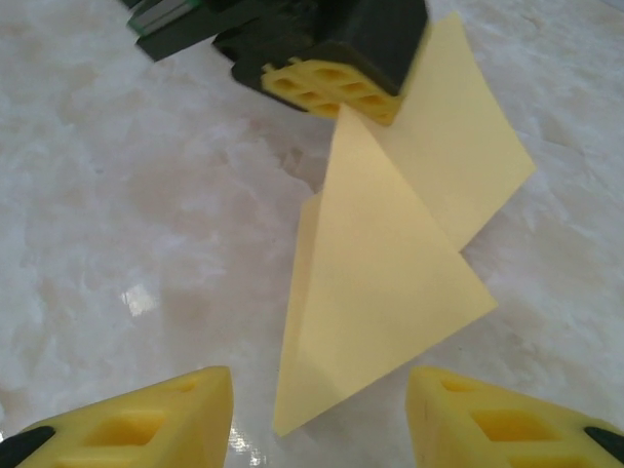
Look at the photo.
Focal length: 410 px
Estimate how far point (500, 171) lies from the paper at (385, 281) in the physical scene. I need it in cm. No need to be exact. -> ~11 centimeters
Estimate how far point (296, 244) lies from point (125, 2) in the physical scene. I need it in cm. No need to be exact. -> ~13 centimeters
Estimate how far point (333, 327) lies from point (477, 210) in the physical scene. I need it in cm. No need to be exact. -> ~10 centimeters
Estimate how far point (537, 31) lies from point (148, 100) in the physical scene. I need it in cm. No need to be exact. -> ~36 centimeters
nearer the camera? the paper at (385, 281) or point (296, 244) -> The paper at (385, 281), by the look of it.
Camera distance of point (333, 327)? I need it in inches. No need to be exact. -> The depth is 6 inches.
